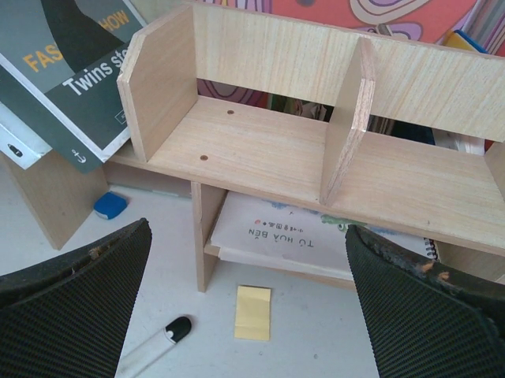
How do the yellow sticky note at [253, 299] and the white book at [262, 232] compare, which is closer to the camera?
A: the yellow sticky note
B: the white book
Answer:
B
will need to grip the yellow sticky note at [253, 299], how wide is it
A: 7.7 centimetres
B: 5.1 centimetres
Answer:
B
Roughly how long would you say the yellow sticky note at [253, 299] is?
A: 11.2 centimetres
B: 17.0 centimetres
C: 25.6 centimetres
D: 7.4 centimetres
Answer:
D
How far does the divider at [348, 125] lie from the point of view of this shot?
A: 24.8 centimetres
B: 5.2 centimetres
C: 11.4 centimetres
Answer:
A
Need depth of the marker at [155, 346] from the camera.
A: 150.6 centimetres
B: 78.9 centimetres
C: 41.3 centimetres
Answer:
C
